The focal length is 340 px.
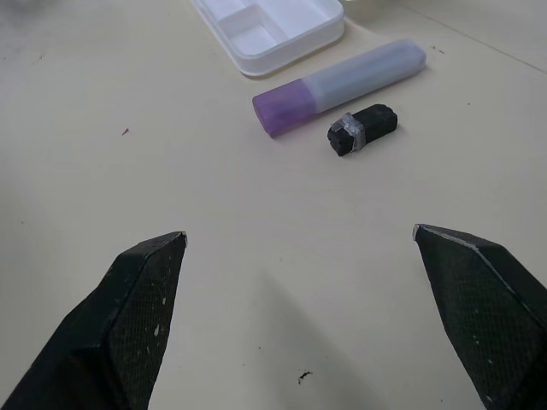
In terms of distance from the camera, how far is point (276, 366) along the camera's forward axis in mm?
138

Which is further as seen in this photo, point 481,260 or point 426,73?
point 426,73

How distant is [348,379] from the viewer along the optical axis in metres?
0.130

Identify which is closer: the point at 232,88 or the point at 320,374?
the point at 320,374

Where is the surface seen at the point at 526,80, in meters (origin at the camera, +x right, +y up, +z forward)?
(0.158, 0.076, 0.205)

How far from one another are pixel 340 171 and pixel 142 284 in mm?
142

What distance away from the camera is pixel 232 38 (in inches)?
10.50

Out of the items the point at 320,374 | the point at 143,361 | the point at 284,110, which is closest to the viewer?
the point at 143,361

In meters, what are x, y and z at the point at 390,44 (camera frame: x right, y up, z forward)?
(0.079, 0.105, 0.219)

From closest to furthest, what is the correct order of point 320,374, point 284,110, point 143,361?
point 143,361 < point 320,374 < point 284,110

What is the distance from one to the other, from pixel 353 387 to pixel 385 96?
0.166 m

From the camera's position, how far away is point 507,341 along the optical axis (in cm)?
6.3

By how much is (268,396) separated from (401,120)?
164 mm

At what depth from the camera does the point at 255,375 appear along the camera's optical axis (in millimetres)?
137

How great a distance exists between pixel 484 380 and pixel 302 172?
0.139 m

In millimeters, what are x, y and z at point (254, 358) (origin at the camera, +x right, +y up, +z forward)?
(-6, -64, 140)

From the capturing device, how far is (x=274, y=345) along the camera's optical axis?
0.468ft

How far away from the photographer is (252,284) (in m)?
0.159

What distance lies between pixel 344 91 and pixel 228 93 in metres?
0.082

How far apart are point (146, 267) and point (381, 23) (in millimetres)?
251

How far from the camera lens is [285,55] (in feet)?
0.795

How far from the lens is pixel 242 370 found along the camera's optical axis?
0.138 meters

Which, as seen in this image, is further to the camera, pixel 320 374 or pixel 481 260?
pixel 320 374
